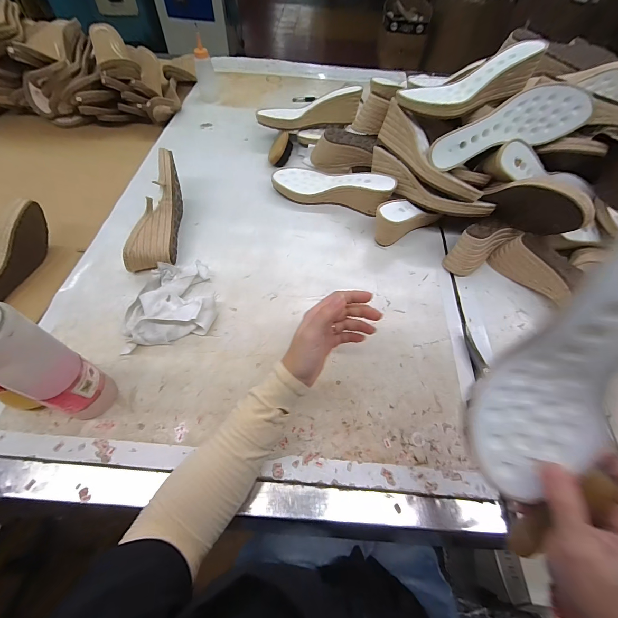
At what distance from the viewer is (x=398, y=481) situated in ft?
1.175

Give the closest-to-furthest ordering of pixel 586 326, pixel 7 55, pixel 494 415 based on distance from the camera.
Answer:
pixel 586 326
pixel 494 415
pixel 7 55

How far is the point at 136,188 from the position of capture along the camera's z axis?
24.31 inches

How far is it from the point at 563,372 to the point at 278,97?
37.99 inches

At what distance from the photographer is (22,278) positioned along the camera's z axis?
50.8 cm

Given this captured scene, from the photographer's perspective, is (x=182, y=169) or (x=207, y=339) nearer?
(x=207, y=339)

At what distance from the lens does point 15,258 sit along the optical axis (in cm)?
49.1

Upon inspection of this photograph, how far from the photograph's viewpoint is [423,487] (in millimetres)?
357

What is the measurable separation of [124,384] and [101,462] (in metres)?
0.094

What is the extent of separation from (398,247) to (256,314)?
11.65 inches

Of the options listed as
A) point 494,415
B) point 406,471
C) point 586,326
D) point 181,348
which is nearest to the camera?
point 586,326

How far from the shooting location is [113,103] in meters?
0.774

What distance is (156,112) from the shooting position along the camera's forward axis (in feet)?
2.507

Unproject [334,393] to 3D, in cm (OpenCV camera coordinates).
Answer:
(3.5, 11.6, 41.1)

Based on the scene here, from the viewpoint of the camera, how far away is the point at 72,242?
0.589m

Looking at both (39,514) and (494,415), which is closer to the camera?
(494,415)

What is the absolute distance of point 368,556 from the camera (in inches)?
17.67

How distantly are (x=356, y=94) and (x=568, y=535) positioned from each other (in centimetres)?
79.6

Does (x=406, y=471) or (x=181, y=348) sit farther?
(x=181, y=348)

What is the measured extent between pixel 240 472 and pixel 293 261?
0.343 m

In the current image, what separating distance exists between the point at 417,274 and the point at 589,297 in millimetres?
352

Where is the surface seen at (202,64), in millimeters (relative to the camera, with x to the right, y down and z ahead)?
(-282, -648, 800)

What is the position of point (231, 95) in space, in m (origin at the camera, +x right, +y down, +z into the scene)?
(-0.229, -0.627, 0.885)
